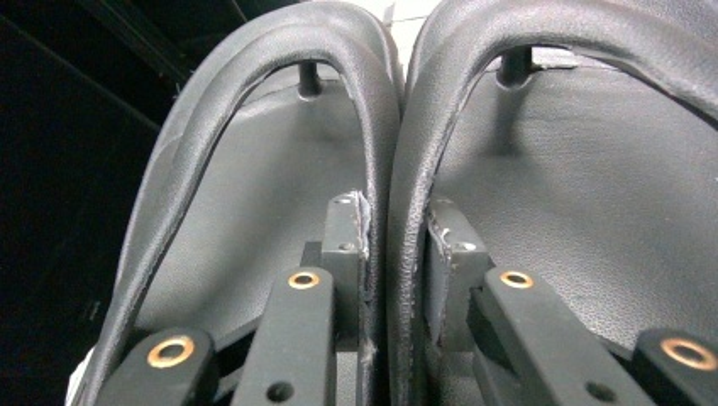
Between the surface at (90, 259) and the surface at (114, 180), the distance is 24.6 cm.
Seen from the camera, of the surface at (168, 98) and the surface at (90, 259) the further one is the surface at (168, 98).
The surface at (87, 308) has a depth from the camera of 109.3 cm.
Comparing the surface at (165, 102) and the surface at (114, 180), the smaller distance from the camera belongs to the surface at (114, 180).
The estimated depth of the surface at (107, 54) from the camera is 110.0 cm.
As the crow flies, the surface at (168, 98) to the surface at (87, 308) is 73.8 cm.
